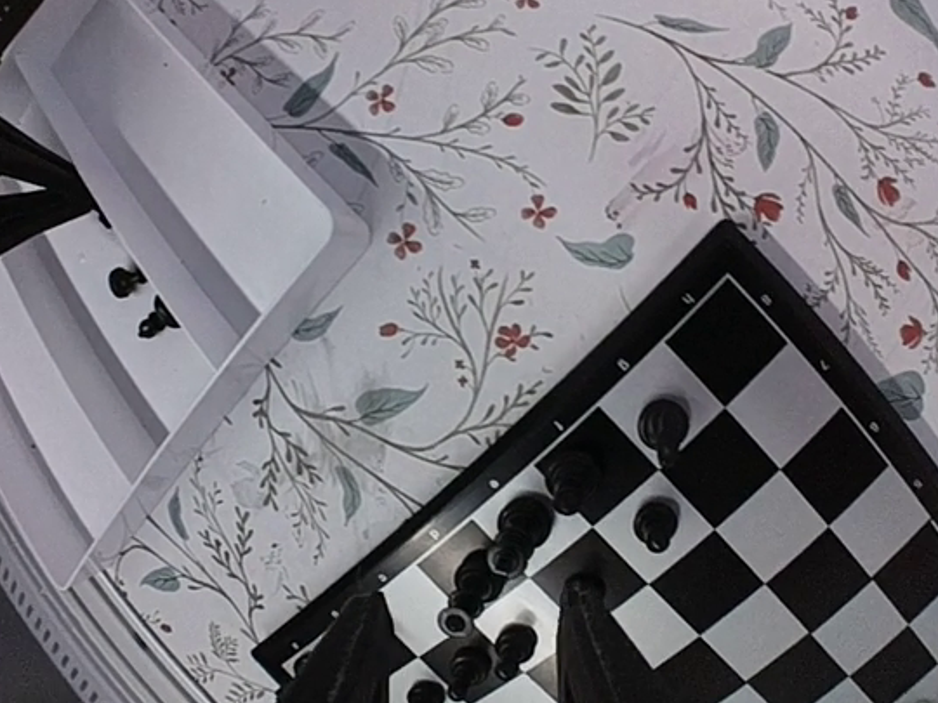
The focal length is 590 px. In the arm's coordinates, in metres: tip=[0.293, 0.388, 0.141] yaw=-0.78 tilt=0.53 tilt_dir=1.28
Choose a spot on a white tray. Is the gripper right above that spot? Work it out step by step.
White tray: at (230, 224)
Spot straight below the gripper: (553, 470)
Offset right in the image: about -0.144 m
Offset up in the image: about 0.099 m
Image right, in the arm's axes = (cos(yaw), sin(yaw)) = (cos(-0.78), sin(-0.78)) = (0.711, -0.703)
Image up, in the arm's axes = (-sin(yaw), cos(yaw)) = (0.703, 0.711)
Move = offset right * image right + offset up * image up = -0.144 * (0.711, -0.703) + 0.099 * (0.703, 0.711) = (-0.033, 0.172) m
New position = tip + move = (0.293, 0.388) + (-0.033, 0.172) = (0.260, 0.560) m
Distance to move = sqrt((-0.033)^2 + 0.172^2) = 0.175 m
Lined up (within 0.02 m)? 0.175 >= 0.02, so no
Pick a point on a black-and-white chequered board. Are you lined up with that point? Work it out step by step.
Black-and-white chequered board: at (820, 592)
Spot straight below the gripper: (553, 470)
Offset right in the image: about 0.104 m
Offset up in the image: about -0.054 m
Image right, in the arm's axes = (cos(yaw), sin(yaw)) = (cos(-0.78), sin(-0.78)) = (0.711, -0.703)
Image up, in the arm's axes = (-sin(yaw), cos(yaw)) = (0.703, 0.711)
Move = offset right * image right + offset up * image up = 0.104 * (0.711, -0.703) + (-0.054) * (0.703, 0.711) = (0.036, -0.112) m
New position = tip + move = (0.293, 0.388) + (0.036, -0.112) = (0.329, 0.276) m
Distance to move = sqrt(0.036^2 + (-0.112)^2) = 0.118 m
Lined up (within 0.02 m)? 0.118 >= 0.02, so no
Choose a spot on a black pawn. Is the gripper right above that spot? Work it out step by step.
Black pawn: at (516, 644)
Spot straight below the gripper: (553, 470)
Offset right in the image: about -0.014 m
Offset up in the image: about -0.073 m
Image right, in the arm's axes = (cos(yaw), sin(yaw)) = (cos(-0.78), sin(-0.78)) = (0.711, -0.703)
Image up, in the arm's axes = (-sin(yaw), cos(yaw)) = (0.703, 0.711)
Move = offset right * image right + offset up * image up = -0.014 * (0.711, -0.703) + (-0.073) * (0.703, 0.711) = (-0.061, -0.042) m
New position = tip + move = (0.293, 0.388) + (-0.061, -0.042) = (0.232, 0.346) m
Distance to move = sqrt((-0.061)^2 + (-0.042)^2) = 0.074 m
Lined up (within 0.02 m)? 0.074 >= 0.02, so no
